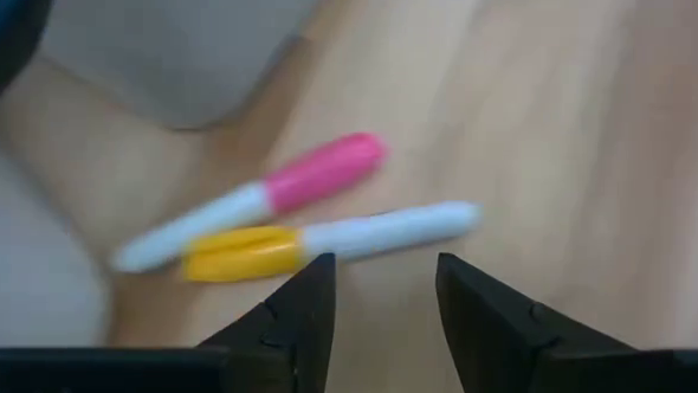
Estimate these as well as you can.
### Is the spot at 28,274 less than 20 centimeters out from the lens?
yep

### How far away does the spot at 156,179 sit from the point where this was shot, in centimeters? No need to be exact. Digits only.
13

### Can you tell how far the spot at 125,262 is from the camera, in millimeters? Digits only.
122

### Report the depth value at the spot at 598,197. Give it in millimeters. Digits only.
119

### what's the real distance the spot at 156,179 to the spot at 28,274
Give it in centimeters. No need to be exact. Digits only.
4

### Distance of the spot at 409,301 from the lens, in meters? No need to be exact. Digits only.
0.12

